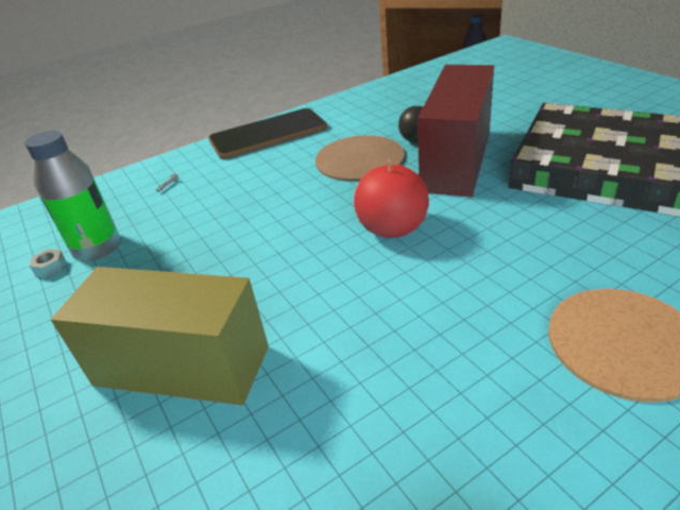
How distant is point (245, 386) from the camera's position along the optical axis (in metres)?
0.36

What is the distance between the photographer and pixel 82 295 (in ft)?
1.19

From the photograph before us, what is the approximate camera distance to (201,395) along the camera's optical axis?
0.37m

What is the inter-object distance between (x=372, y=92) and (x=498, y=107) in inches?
7.23

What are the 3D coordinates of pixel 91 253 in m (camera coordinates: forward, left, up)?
(0.510, 0.235, 0.002)

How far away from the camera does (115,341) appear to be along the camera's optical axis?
1.142 feet

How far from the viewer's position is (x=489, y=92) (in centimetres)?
56.1

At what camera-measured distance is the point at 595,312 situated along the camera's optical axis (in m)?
0.39

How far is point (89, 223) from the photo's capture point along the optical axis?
49.4 cm

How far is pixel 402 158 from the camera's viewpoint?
0.60m

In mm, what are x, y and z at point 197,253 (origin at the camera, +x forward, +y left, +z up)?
(506, 135, 2)

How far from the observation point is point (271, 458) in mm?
329

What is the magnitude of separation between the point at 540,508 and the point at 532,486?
0.01 m

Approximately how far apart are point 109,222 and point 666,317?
0.48 meters

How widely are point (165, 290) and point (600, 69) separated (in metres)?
0.68

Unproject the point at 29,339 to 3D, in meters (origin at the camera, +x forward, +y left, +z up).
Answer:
(0.438, 0.252, -0.068)
